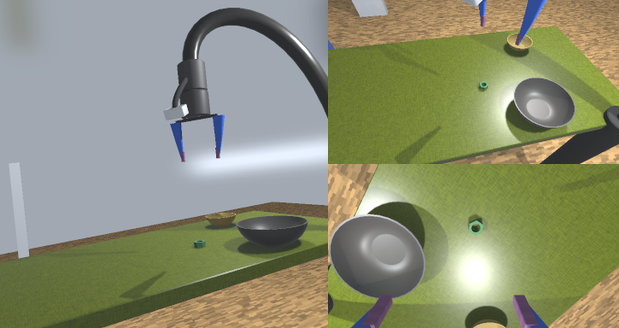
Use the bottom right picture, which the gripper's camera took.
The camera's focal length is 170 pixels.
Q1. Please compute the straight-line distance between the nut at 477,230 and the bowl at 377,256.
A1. 21.3 centimeters.

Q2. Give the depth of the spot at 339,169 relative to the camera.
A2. 94.4 centimeters.

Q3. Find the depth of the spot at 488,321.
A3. 39.7 centimeters.

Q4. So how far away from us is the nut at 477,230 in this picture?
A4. 33.5 centimeters.

